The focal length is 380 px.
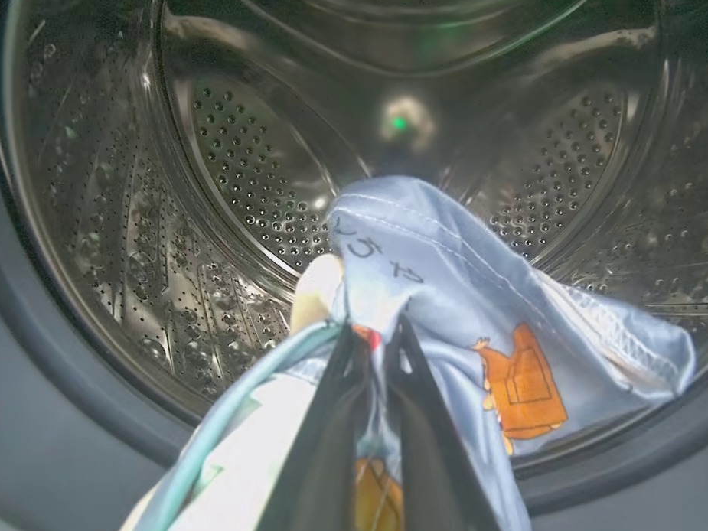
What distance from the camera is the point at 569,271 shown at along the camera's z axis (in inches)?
15.41

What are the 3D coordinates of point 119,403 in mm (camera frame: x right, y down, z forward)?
(-112, 66, 187)

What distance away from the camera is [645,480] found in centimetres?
16.0

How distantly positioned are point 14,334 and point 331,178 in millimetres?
298

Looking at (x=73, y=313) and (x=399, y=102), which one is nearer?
(x=73, y=313)

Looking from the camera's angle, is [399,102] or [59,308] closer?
[59,308]

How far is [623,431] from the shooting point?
18.2 centimetres

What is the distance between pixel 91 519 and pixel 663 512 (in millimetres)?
232

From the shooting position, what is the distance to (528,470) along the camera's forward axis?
20.7cm

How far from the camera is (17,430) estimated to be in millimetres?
139

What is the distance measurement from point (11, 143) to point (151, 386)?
0.130 meters

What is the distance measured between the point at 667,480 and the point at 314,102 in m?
0.365

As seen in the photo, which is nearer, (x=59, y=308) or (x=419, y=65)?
(x=59, y=308)

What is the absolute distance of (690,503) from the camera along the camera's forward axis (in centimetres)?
14.0

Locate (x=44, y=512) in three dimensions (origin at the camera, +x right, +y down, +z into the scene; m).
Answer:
(-0.107, 0.086, 0.135)

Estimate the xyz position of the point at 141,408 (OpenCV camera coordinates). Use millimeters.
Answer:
(-106, 71, 197)

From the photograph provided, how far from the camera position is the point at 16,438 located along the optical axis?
0.137 meters

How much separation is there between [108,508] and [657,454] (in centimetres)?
23.8

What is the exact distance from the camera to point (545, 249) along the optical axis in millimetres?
416

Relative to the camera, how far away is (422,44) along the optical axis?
307 mm

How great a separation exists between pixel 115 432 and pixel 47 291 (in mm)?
69
